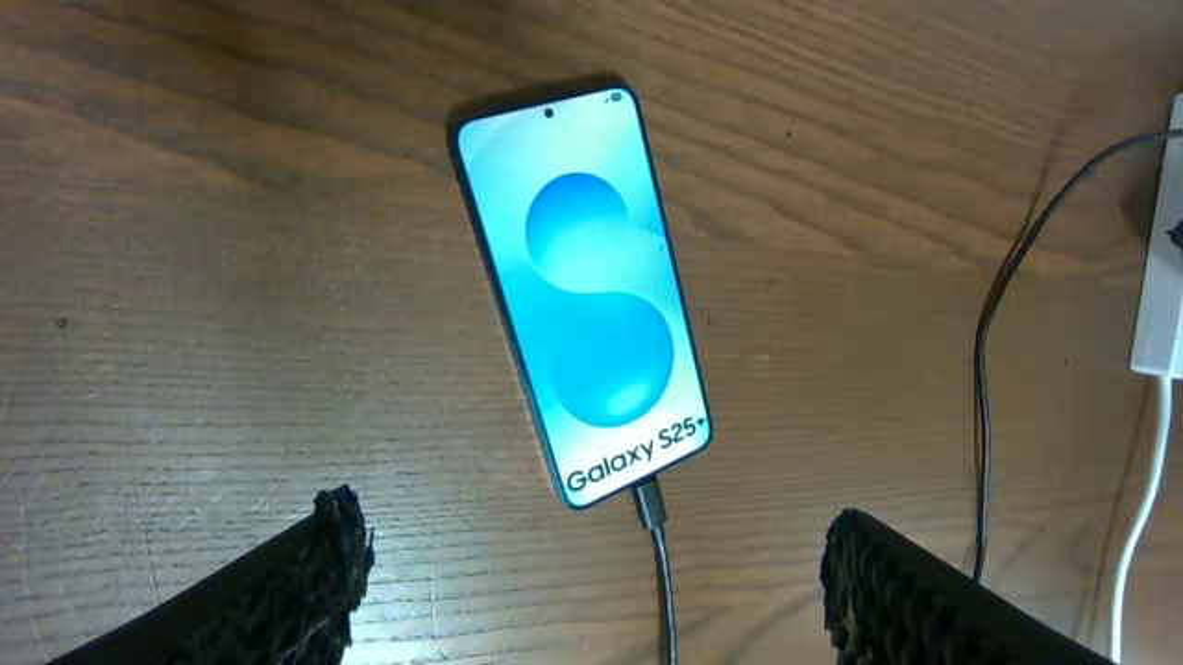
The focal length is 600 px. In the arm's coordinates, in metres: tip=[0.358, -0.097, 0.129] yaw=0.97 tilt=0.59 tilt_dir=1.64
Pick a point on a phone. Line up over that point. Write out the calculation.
Phone: pixel (551, 159)
Spot straight below the gripper: (416, 389)
Error right in the picture: about 0.047 m
Error up in the picture: about 0.083 m
Picture right, in the arm's axes = (cos(yaw), sin(yaw)) = (cos(0.97), sin(0.97)) = (0.565, 0.825)
Picture up, in the arm's axes = (-sin(yaw), cos(yaw)) = (-0.825, 0.565)
Move = error right * picture right + error up * picture up = 0.047 * (0.565, 0.825) + 0.083 * (-0.825, 0.565) = (-0.042, 0.086) m
Target = tip + move = (0.358, -0.097) + (-0.042, 0.086) = (0.316, -0.011) m
Length of the move = sqrt((-0.042)^2 + 0.086^2) = 0.096 m
Lined up to begin with (within 0.02 m)? 0.096 >= 0.02, so no
